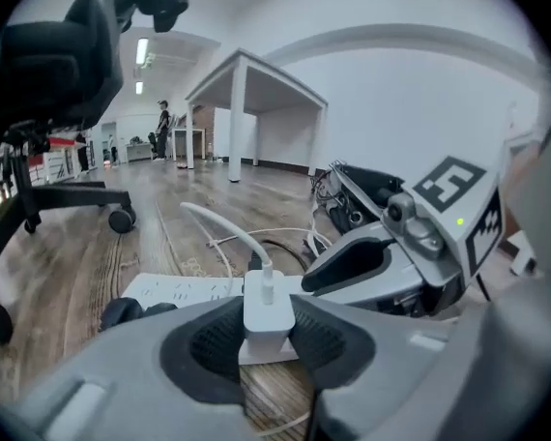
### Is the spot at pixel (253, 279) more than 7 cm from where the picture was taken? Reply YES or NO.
YES.

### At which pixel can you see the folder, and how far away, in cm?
No folder in this image.

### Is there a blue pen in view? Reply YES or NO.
NO.

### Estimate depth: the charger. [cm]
8.1 cm.

